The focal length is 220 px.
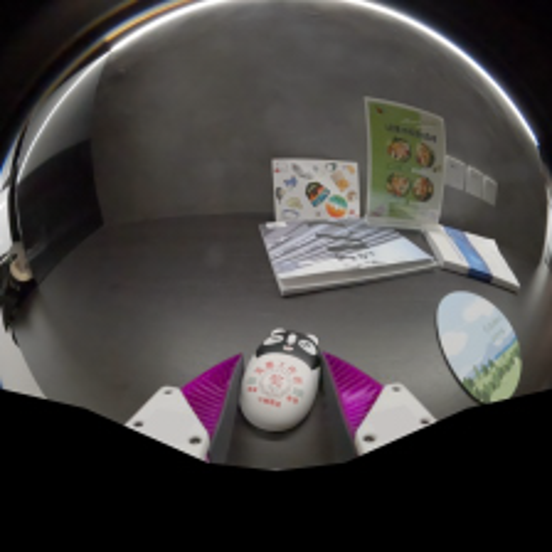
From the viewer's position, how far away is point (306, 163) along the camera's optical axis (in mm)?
453

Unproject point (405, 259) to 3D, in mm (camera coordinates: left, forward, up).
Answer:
(-212, 309, 25)

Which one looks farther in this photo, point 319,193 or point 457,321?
point 319,193

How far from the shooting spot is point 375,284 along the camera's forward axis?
0.304 metres

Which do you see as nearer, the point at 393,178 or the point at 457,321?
the point at 457,321

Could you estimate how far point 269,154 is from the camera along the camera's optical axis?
0.474 m

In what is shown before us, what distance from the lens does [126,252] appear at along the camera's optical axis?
42.9cm

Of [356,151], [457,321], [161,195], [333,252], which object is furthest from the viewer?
[161,195]

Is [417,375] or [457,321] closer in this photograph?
[417,375]

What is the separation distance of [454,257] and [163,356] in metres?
0.524

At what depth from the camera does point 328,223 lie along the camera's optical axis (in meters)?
0.470

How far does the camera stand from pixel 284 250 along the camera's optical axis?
36.6 cm

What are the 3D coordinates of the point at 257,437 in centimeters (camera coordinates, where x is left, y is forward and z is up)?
(1.5, 13.8, -13.3)

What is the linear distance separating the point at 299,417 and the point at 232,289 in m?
0.212

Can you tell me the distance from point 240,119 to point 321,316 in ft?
1.611

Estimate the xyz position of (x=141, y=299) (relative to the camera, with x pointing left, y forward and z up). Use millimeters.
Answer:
(210, 287, -37)

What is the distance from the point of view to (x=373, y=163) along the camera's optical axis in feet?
1.287

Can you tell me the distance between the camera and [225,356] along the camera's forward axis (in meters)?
0.210

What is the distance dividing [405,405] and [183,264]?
382 mm

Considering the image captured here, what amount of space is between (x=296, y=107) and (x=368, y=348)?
0.520m

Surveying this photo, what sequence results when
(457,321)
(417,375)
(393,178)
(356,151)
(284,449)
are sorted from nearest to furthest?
(284,449) < (417,375) < (457,321) < (393,178) < (356,151)

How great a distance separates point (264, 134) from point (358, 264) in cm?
38.7

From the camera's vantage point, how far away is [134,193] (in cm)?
55.7
